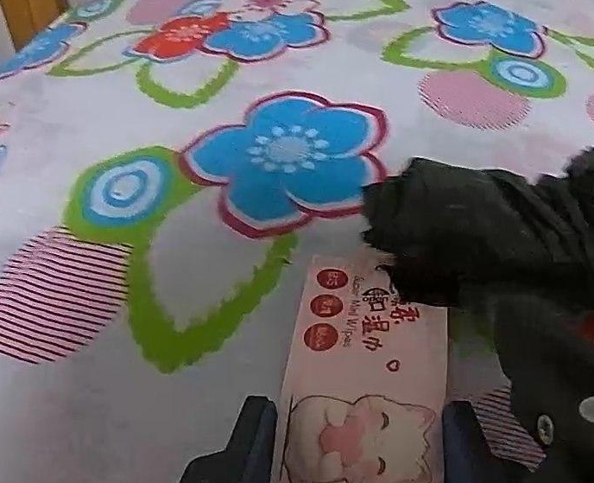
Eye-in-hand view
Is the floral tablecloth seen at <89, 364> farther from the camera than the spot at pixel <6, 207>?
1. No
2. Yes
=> 1
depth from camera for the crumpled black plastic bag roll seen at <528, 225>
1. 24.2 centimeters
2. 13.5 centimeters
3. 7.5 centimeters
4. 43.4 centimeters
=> 2
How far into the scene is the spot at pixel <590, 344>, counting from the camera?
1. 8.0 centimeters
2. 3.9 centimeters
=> 1
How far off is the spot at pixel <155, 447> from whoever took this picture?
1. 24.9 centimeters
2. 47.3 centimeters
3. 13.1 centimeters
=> 3
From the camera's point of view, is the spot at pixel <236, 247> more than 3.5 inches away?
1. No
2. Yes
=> 2
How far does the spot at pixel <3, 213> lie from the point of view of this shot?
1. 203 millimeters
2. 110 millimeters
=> 1
